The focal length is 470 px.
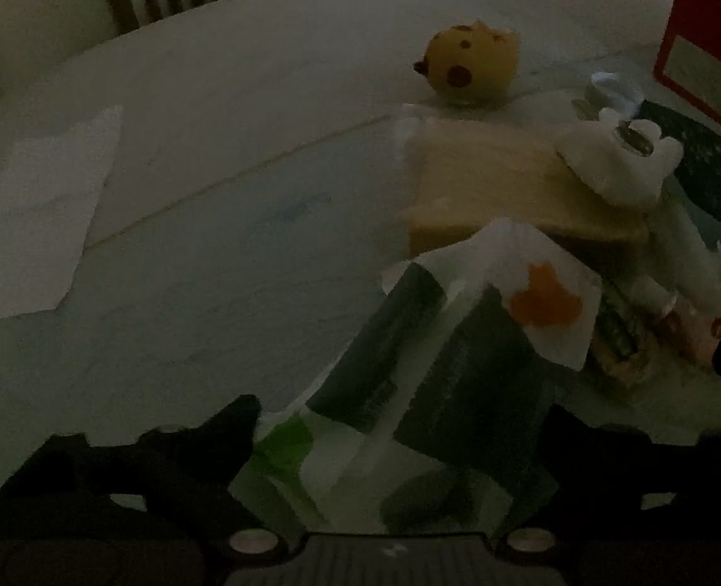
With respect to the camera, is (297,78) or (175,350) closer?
(175,350)

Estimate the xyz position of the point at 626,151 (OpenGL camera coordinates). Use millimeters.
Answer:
(103, 56, -160)

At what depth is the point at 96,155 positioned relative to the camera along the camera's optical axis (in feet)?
0.873

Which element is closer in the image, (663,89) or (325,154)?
(325,154)

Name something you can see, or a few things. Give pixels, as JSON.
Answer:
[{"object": "rice-ball plush toy", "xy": [461, 348]}]

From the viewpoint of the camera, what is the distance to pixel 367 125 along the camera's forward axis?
26.0 cm

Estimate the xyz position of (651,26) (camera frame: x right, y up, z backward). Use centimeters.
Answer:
(29.7, 28.0, -36.8)

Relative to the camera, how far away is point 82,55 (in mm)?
378

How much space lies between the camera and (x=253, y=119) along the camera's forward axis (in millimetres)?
271

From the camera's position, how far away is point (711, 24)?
226 mm

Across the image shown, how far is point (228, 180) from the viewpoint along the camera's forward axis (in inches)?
9.41

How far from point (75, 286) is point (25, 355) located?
0.141 feet

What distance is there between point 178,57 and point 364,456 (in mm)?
358

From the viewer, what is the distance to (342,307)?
19.0cm

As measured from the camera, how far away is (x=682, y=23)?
0.809ft

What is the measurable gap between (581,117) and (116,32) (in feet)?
3.460

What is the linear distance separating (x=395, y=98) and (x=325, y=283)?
14.4 centimetres

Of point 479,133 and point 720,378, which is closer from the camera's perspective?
point 720,378
